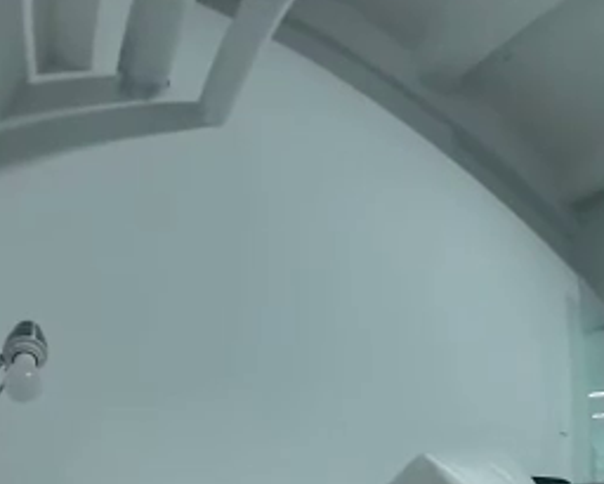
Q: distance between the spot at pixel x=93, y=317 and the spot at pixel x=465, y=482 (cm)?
Somewhere around 81.2cm.
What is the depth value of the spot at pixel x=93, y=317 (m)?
Estimated at 0.747m.
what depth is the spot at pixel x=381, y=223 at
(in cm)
Looks like 123.2cm.
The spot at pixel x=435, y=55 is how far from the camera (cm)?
Somewhere near 217.6cm.
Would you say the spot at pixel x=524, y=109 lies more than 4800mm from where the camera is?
no
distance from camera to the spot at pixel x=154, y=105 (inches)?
That's 42.4in.
